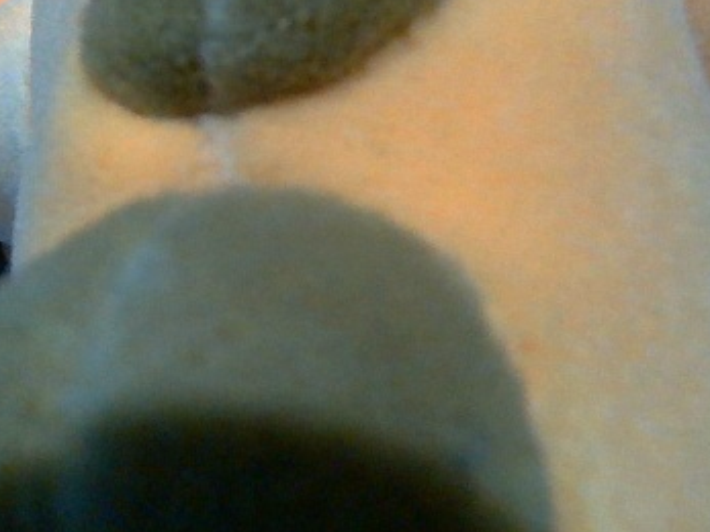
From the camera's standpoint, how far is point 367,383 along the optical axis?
79 millimetres

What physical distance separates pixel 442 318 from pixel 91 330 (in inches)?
1.41

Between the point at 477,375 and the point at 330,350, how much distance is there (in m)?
0.01

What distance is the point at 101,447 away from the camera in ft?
0.26

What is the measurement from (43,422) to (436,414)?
0.04 m

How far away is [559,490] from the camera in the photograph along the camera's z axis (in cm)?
8.1

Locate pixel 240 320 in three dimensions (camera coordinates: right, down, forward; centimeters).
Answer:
(-1.1, 0.5, 8.0)

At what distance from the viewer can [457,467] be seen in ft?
0.26

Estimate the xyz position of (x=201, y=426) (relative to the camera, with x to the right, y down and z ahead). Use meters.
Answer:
(-0.015, 0.015, 0.079)

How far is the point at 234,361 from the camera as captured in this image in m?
0.08

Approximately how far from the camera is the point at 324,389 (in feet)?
0.26

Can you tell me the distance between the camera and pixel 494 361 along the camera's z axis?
82mm

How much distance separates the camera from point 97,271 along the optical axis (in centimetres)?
8.7

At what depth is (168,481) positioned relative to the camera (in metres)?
0.08

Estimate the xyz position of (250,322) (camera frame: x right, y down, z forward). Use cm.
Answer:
(-1.0, 0.5, 8.0)
